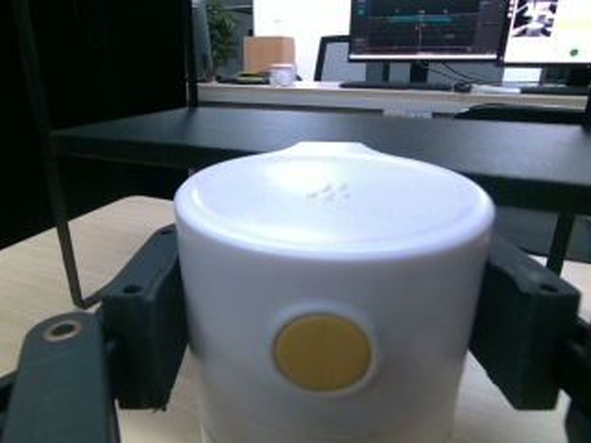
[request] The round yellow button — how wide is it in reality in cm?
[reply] 1.5
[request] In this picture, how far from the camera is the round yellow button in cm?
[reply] 6.4
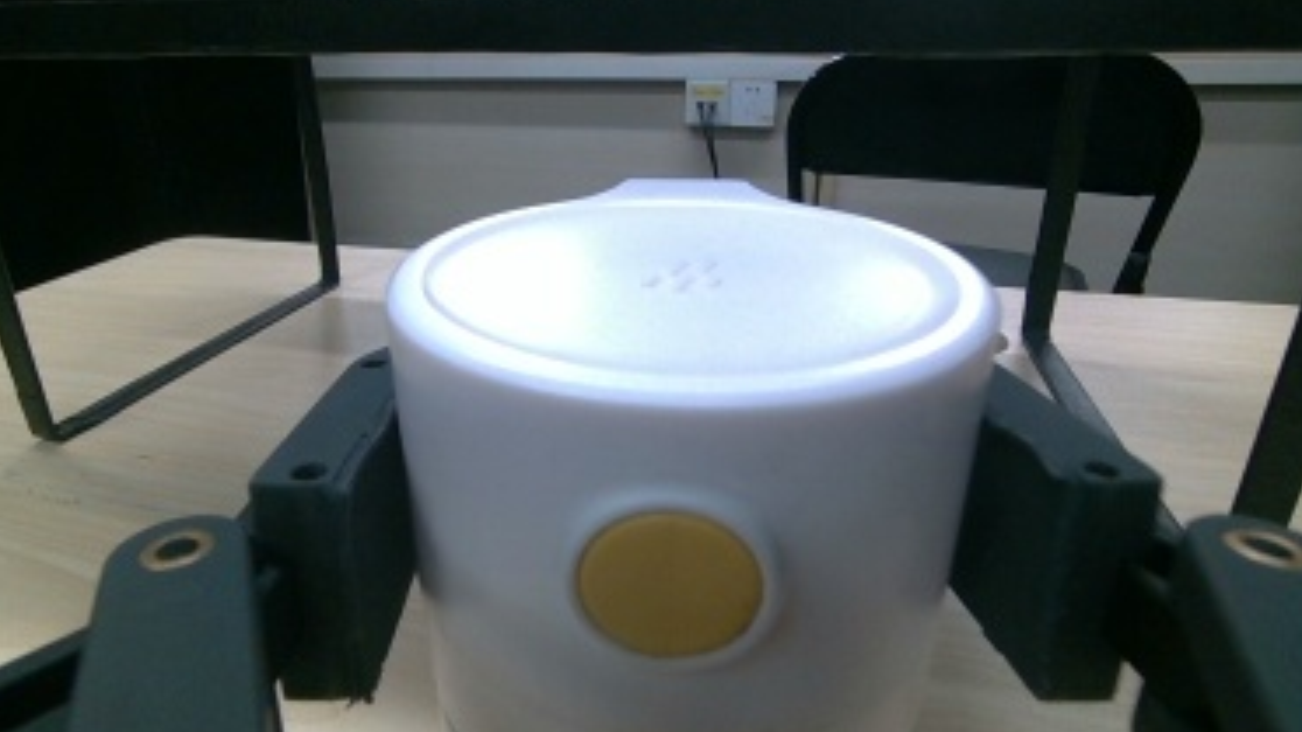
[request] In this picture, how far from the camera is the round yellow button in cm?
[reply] 6.6
